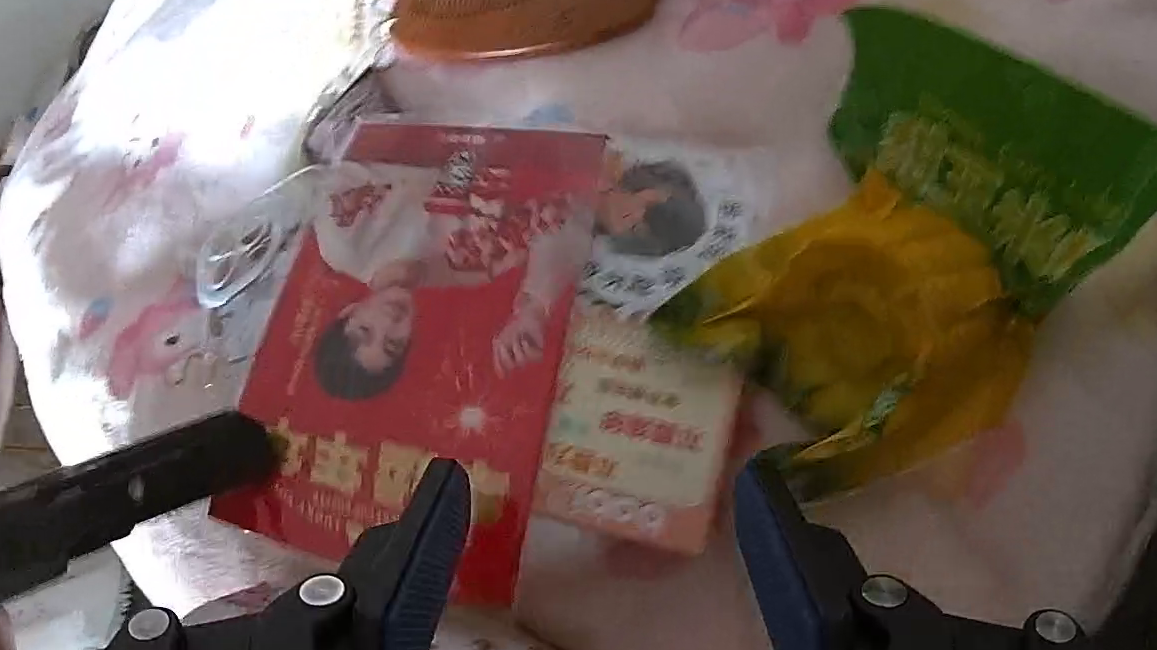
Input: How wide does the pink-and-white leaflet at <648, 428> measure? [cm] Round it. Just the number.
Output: 4
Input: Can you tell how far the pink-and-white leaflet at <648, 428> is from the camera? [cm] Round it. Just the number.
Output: 14
